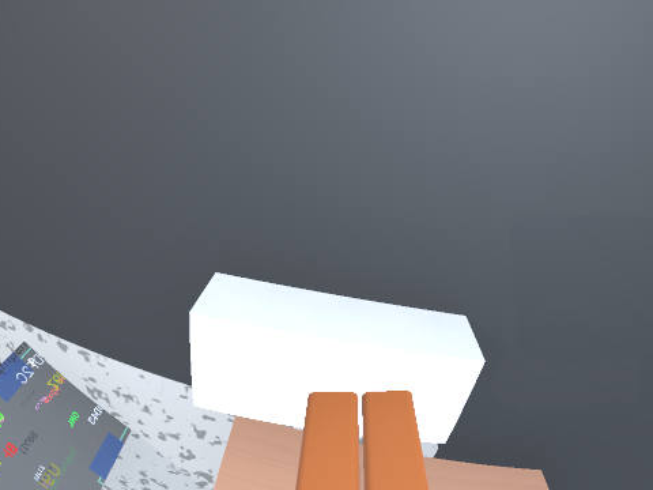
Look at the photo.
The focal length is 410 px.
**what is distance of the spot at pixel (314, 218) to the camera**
The spot at pixel (314, 218) sits 4.8 inches from the camera.

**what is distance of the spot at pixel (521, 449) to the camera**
The spot at pixel (521, 449) sits 6.2 inches from the camera.

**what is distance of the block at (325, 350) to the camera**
The block at (325, 350) sits 4.2 inches from the camera.

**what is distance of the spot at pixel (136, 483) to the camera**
The spot at pixel (136, 483) sits 7.4 inches from the camera.

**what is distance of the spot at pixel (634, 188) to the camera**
The spot at pixel (634, 188) sits 4.3 inches from the camera.

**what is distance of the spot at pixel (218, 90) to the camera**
The spot at pixel (218, 90) sits 4.3 inches from the camera.

